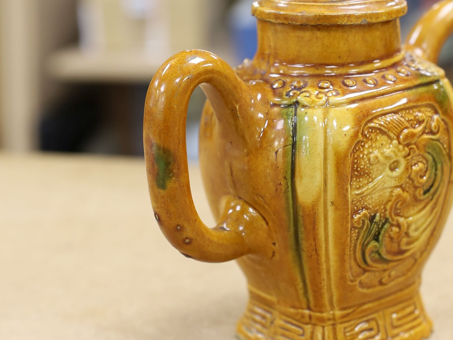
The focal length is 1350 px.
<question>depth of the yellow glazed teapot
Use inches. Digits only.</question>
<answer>21</answer>
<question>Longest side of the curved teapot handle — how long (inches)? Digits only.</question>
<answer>3</answer>
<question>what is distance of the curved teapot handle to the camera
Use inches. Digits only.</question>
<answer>21</answer>
